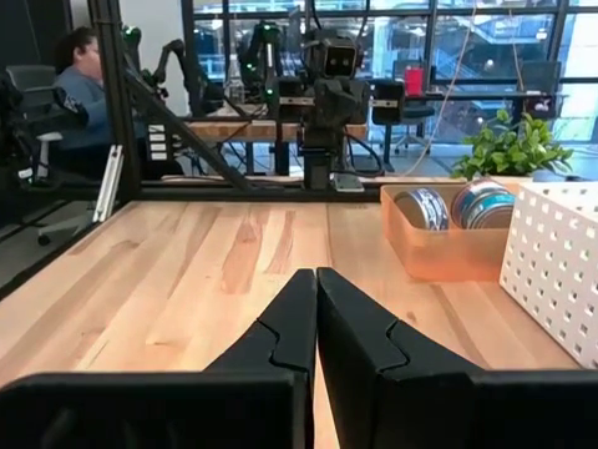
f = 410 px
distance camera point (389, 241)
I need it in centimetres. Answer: Point (389, 241) sits about 58.8 cm away.
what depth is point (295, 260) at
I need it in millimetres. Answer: 538 mm from the camera.
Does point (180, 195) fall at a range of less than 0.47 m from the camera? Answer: No
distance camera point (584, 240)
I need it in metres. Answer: That's 0.340 m.
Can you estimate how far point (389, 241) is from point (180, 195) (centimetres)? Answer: Close to 40.7 cm.
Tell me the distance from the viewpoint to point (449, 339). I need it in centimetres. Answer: Estimated at 38.3 cm.
